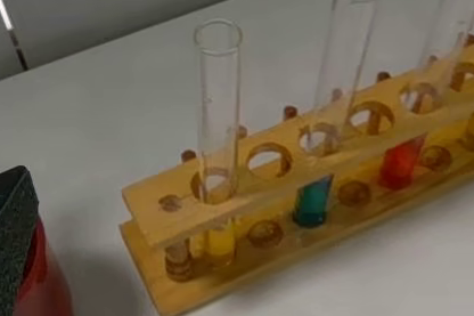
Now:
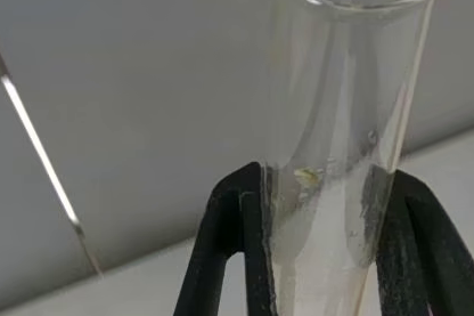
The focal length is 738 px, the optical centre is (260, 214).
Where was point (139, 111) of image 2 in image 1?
out of view
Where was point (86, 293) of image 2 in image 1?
[16, 84]
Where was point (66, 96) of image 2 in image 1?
out of view
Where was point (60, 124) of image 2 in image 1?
out of view
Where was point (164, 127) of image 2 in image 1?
out of view
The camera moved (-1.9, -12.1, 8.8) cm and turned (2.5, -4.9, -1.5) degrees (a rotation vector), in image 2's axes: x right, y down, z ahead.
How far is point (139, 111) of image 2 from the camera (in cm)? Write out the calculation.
Match in image 1: out of view, so can't triangulate
Estimated depth ≈ 37.4 cm
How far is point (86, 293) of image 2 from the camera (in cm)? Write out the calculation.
Match in image 1: (16, 84)
Lens distortion: small
Without the rotation = (16, 84) rotated by (-2.5, 4.9, 1.5) degrees = (89, 114)
Parallax in y = 114 − 293 = -179 px
Pixels from centre = 114 − 214 = -100 px
Depth = (focal length × move down − pixels from centre × move ahead) / parallax = (738 × (-12.1) − (-100) × 8.8) / (-179) = (-8929.8 − (-880)) / (-179) = -8049.8 / (-179) = 45.0 cm
